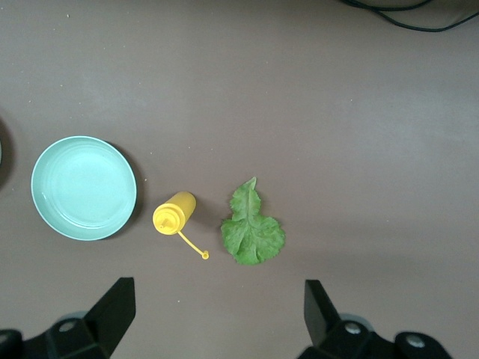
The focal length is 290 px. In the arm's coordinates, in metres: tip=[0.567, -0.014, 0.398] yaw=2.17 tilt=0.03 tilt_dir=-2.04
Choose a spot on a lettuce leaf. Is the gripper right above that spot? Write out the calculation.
Lettuce leaf: pixel (254, 228)
Spot straight below the gripper: (237, 194)
Offset right in the image ~ 0.031 m
Offset up in the image ~ -0.066 m
Image right, in the arm's axes = (cos(yaw), sin(yaw)) = (cos(2.17), sin(2.17)) = (-0.564, 0.826)
Image up, in the arm's axes = (-sin(yaw), cos(yaw)) = (-0.826, -0.564)
Move = offset right * image right + offset up * image up = 0.031 * (-0.564, 0.826) + (-0.066) * (-0.826, -0.564) = (0.037, 0.063) m
New position = tip + move = (0.567, -0.014) + (0.037, 0.063) = (0.604, 0.049) m
Length of the move = sqrt(0.037**2 + 0.063**2) = 0.073 m
Lined up (within 0.02 m)? 0.073 >= 0.02, so no
